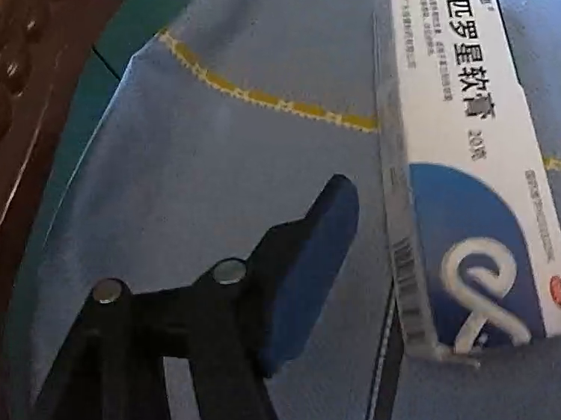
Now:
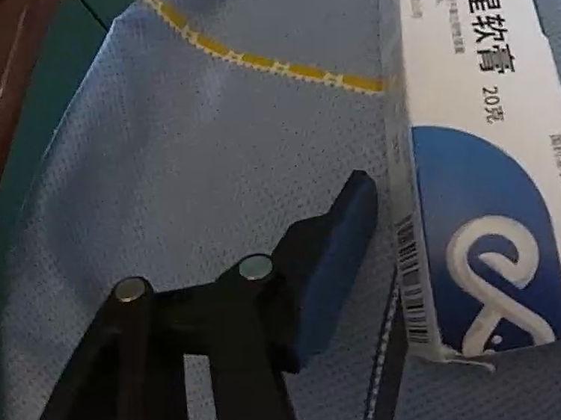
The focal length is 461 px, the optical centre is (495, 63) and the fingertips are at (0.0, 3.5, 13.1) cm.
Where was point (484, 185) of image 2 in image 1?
[470, 212]
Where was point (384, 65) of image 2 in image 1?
[380, 106]
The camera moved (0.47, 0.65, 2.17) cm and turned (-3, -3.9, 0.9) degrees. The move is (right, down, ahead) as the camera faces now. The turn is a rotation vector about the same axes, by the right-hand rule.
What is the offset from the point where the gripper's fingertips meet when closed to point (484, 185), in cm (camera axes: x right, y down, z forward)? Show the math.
Match in image 1: (470, 212)
Lens distortion: small
Corrected for the turn = (470, 212) rotated by (3, 3.9, -0.9) degrees = (504, 186)
Shift in x = 504 - 484 = 20 px
Pixels from centre = 504 - 495 = 9 px
Depth = (focal length × move right - pixels from centre × move ahead) / shift = (461 × 0.47 - 9 × 2.17) / 20 = (216.67 - 19.53) / 20 = 197.14 / 20 = 9.9 cm
Right of the camera = (x - centre x) × depth / focal length = (484 - 495) × 9.9 / 461 = -0.2 cm
Down from the camera = (y - centre y) × depth / focal length = (185 - 63) × 9.9 / 461 = 2.6 cm
Offset = (right, down, depth) - fingertips = (-0.2, 2.6, 9.9) - (0.0, 3.5, 13.1) = (-0.2, -0.9, -3.2) cm
Is that point where the fingertips would close? maybe
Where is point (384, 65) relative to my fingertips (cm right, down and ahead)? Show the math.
Match in image 1: (380, 106)
Lens distortion: small
Corrected for the turn = (380, 106) rotated by (3, 3.9, -0.9) degrees = (414, 83)
Shift in x = 414 - 384 = 30 px
Pixels from centre = 414 - 495 = -81 px
Depth = (focal length × move right - pixels from centre × move ahead) / shift = (461 × 0.47 - (-81) × 2.17) / 30 = (216.67 - (-175.77)) / 30 = 392.44 / 30 = 13.1 cm
Right of the camera = (x - centre x) × depth / focal length = (384 - 495) × 13.1 / 461 = -3.2 cm
Down from the camera = (y - centre y) × depth / focal length = (65 - 63) × 13.1 / 461 = 0.1 cm
Offset = (right, down, depth) - fingertips = (-3.2, 0.1, 13.1) - (0.0, 3.5, 13.1) = (-3.2, -3.4, 0.0) cm
Is that point where the fingertips would close? no
